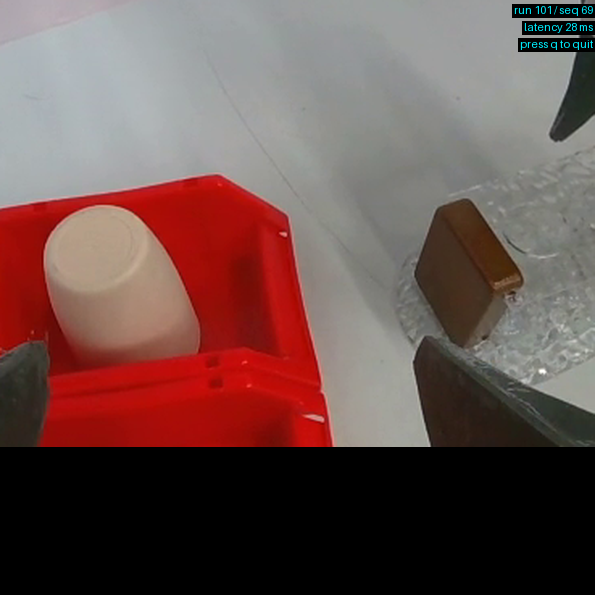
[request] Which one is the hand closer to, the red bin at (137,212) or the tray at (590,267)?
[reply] The red bin.
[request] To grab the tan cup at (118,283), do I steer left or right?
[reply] Left.
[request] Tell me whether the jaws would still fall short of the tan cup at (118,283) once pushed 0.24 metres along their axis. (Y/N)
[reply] N.
